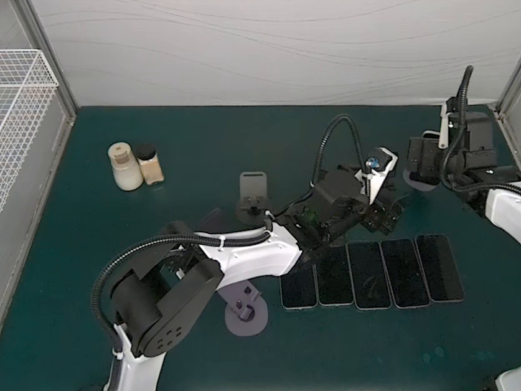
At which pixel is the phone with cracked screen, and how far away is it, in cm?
(401, 259), 95.3 cm
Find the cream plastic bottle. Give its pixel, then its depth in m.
(128, 175), 1.053 m
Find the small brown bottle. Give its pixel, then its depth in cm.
(148, 159), 101.0 cm
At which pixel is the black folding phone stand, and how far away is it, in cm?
(329, 188), 67.6 cm
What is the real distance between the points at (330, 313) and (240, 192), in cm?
30.4
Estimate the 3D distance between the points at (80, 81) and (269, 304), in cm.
76.2
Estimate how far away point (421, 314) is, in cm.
88.5
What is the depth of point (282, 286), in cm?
91.2
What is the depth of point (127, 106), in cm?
127.9
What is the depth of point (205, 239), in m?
0.551
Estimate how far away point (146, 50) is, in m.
1.130
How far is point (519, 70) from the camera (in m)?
1.166
